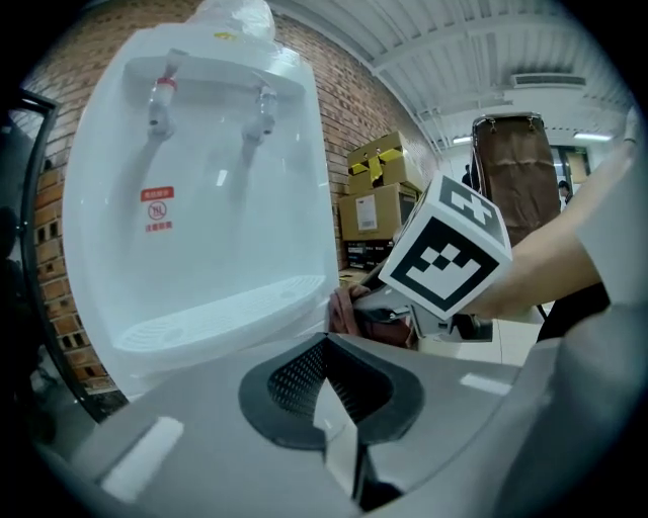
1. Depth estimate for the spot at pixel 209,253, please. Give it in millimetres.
137mm
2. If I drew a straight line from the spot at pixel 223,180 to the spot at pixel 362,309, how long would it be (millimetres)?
214mm
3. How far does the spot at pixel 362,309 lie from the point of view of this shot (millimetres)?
170mm
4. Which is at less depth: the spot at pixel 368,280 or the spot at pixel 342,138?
the spot at pixel 368,280
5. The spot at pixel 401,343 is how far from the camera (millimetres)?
166mm
